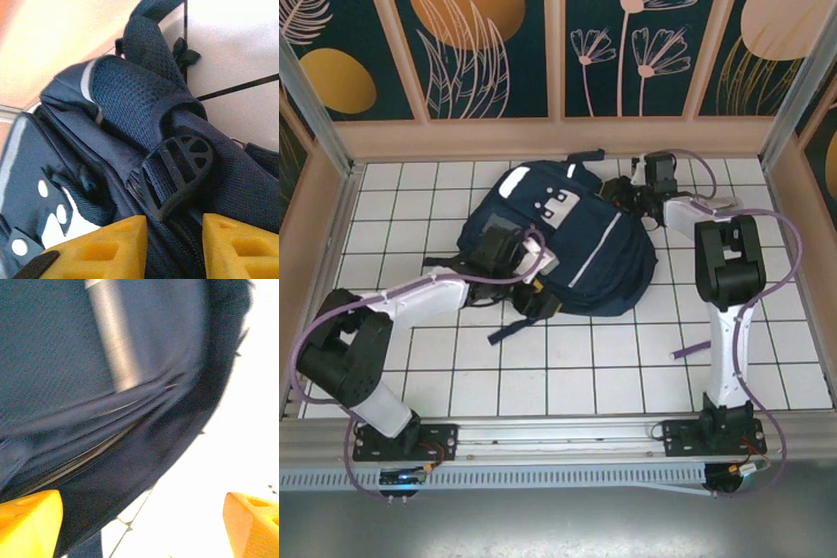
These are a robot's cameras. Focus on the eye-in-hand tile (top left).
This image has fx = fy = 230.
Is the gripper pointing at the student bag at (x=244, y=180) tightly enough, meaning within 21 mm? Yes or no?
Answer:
no
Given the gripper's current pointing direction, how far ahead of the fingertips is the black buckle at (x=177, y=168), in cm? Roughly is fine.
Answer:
1
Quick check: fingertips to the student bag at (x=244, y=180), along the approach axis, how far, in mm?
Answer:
7
